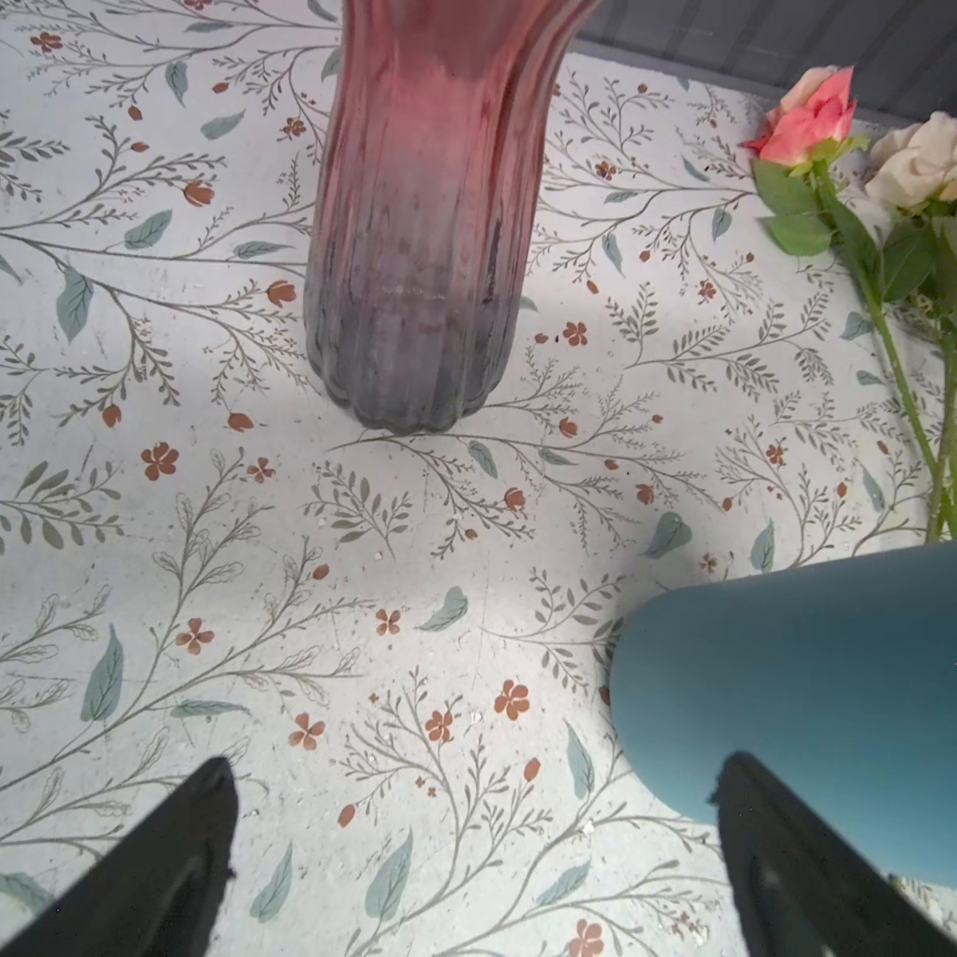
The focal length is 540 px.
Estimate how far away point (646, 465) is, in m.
0.308
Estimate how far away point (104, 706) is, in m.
0.217
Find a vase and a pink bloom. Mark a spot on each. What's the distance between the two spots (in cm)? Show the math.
Vase: pixel (446, 74), depth: about 12.7 cm
Pink bloom: pixel (813, 114), depth: about 38.0 cm
Difference in the image plane: about 29.0 cm
Depth difference = 38.0 - 12.7 = 25.3 cm
Total distance = sqrt(difference in the image plane^2 + depth difference^2) = sqrt(29.0^2 + 25.3^2) = 38.5 cm
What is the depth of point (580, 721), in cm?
25.6
